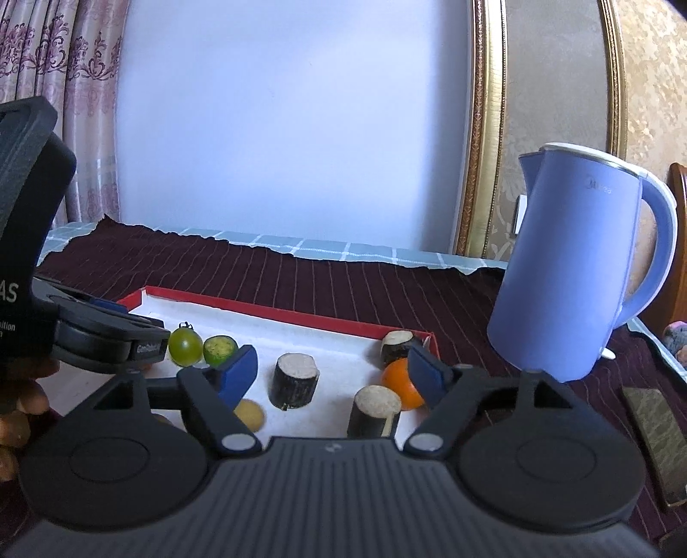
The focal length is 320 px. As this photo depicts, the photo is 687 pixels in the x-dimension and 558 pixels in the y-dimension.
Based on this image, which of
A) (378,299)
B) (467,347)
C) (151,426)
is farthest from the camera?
(378,299)

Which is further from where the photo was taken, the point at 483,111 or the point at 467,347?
the point at 483,111

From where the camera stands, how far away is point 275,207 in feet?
2.904

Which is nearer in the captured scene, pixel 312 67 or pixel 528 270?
pixel 528 270

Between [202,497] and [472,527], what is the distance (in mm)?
43

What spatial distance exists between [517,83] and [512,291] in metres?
0.527

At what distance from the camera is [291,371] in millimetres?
221

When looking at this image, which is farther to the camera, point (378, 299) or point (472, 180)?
point (472, 180)

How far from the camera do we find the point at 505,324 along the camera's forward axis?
306 millimetres

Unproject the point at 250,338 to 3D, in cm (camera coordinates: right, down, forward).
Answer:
(-8.2, 6.5, 30.7)

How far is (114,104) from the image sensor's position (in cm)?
88.6

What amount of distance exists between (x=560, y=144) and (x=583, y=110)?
493 millimetres

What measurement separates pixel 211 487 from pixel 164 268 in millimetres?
479

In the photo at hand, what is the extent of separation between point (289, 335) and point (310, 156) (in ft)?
2.050

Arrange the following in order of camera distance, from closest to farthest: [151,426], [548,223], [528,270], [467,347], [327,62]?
[151,426] → [548,223] → [528,270] → [467,347] → [327,62]

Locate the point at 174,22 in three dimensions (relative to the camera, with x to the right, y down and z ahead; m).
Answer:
(-0.542, -0.855, 0.729)

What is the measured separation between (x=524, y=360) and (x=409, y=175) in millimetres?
585

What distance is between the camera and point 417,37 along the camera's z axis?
615 millimetres

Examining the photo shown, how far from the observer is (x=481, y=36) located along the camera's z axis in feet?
1.603

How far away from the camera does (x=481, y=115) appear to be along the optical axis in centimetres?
55.9

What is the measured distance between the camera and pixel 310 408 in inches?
8.99

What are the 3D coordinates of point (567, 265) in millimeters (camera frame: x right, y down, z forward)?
(215, -7, 236)

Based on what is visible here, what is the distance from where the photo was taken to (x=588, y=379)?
24.2 cm
